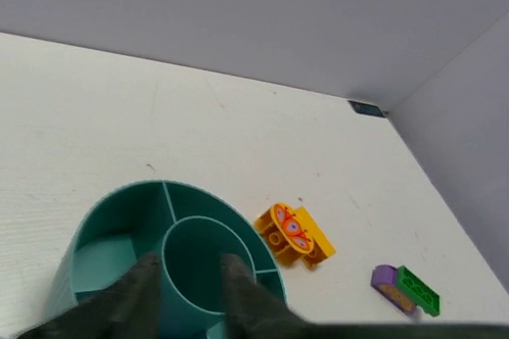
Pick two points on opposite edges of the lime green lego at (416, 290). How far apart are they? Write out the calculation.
True size ~ 6.9 cm
Endpoints: (396, 272), (439, 310)
Size in pixels = sqrt((439 - 396)**2 + (310 - 272)**2) = 57 px
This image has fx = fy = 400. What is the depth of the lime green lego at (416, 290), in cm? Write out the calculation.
Depth = focal length * true size / size in pixels = 400 * 6.9 / 57 = 48.4 cm
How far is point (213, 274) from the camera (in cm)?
27.3
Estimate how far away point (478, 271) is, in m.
0.65
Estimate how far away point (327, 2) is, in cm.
53.6
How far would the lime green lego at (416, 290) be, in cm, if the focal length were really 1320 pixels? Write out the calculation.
Depth = focal length * true size / size in pixels = 1320 * 6.9 / 57 = 159.8 cm
